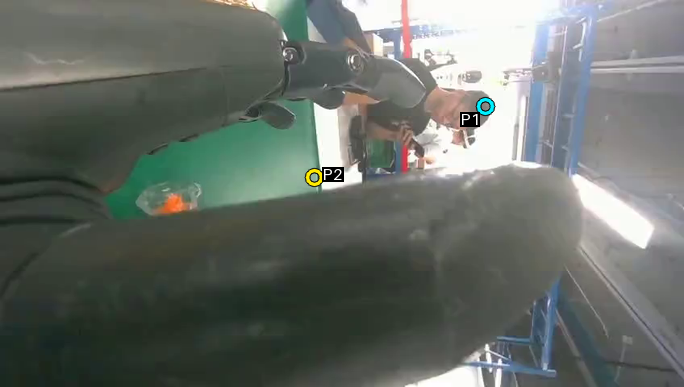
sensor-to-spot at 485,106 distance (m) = 1.52
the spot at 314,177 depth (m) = 0.96
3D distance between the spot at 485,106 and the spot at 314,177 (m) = 0.96
